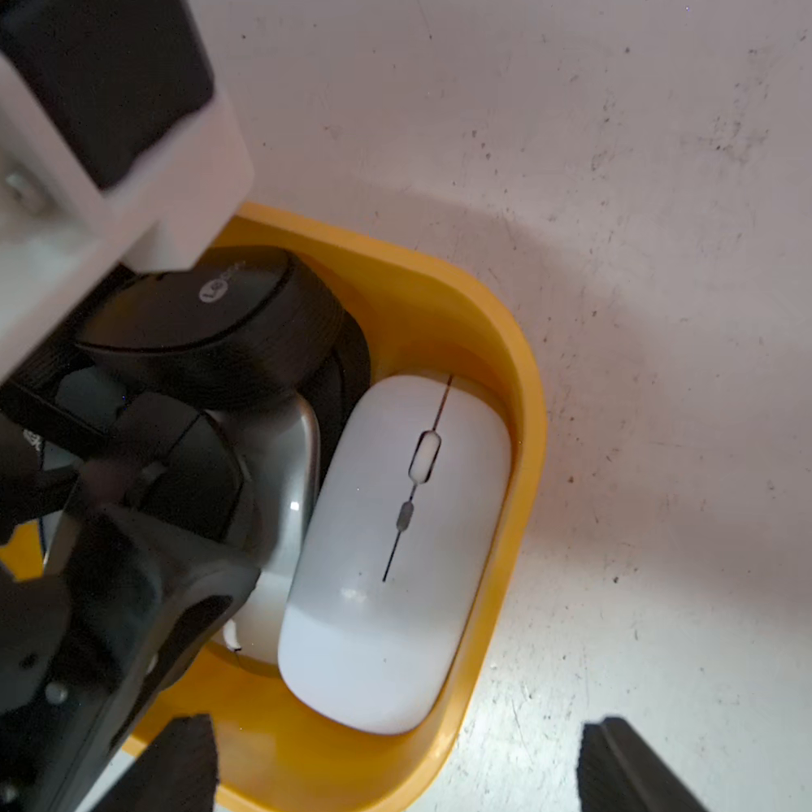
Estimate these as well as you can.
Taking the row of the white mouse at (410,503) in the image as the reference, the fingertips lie below it.
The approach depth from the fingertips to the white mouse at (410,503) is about 89 mm.
